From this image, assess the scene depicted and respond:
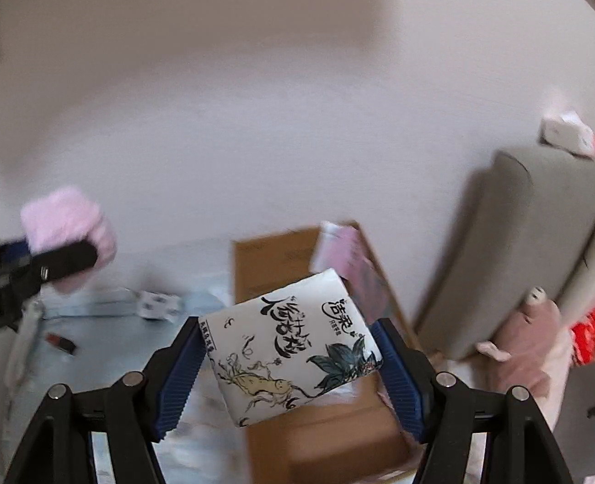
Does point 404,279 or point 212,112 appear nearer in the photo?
point 212,112

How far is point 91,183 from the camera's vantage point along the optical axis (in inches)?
11.41

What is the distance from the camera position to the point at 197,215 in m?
0.350

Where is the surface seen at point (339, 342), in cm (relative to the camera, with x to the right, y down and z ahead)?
(1.5, 3.6, 9.5)

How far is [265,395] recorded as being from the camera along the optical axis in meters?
0.085

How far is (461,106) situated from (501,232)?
0.588ft

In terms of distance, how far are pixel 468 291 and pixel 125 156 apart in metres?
0.548

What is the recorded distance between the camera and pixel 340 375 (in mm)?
89

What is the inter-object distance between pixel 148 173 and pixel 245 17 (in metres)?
0.214

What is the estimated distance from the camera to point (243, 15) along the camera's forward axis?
0.195m

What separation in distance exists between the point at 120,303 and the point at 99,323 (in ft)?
0.182

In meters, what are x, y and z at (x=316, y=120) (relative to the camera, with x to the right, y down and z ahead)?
(0.020, -0.126, 0.272)

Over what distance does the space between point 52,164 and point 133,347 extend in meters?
0.289

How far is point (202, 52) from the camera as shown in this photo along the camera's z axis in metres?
0.218

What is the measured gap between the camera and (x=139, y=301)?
39.1 cm

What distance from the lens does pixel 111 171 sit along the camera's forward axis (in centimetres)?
28.9

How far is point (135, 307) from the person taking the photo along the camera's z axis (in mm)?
385

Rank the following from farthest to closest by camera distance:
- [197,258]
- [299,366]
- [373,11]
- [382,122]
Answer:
[197,258] → [382,122] → [373,11] → [299,366]

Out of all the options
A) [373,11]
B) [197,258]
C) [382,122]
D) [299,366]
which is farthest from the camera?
[197,258]

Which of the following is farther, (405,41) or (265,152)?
(265,152)

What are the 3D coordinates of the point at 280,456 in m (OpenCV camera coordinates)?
(-0.015, 0.227, 0.234)

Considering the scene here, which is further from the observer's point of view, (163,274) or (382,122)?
(163,274)

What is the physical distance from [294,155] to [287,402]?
0.263 metres
